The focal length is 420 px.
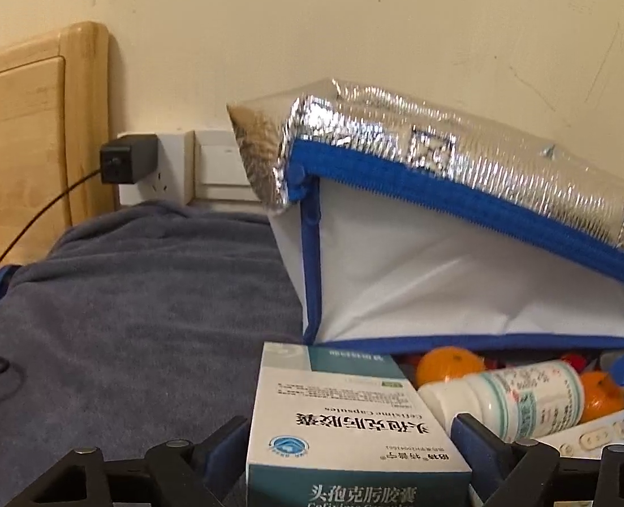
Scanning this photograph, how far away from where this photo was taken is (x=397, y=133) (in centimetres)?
18.9

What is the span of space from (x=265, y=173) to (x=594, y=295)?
0.21 meters

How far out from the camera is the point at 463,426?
117mm

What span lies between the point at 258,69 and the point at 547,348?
38.8 centimetres

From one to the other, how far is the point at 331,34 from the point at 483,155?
0.30 metres

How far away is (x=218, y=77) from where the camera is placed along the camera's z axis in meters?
0.44

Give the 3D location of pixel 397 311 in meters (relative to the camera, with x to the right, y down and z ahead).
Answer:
(0.048, 0.032, 0.232)

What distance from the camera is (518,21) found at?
1.238 feet

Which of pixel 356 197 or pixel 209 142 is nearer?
pixel 356 197

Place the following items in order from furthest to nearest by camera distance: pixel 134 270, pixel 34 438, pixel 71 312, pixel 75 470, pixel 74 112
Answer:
pixel 74 112, pixel 134 270, pixel 71 312, pixel 34 438, pixel 75 470

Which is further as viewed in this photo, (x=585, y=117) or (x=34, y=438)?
(x=585, y=117)

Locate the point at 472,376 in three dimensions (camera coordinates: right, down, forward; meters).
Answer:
(0.069, 0.052, 0.167)

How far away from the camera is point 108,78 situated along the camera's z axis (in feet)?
1.44

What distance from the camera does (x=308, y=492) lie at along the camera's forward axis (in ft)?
0.32

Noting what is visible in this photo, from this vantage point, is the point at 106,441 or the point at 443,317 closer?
the point at 106,441

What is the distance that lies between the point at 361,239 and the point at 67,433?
0.18 m

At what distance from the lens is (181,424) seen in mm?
189

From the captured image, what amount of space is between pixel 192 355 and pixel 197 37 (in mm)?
357

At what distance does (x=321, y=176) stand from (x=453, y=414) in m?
0.12

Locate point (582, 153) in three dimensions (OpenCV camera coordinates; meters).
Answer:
(0.321, -0.135, 0.427)

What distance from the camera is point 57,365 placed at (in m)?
0.22

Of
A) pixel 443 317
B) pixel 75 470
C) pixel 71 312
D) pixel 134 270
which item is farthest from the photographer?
pixel 134 270

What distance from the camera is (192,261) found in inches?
13.50
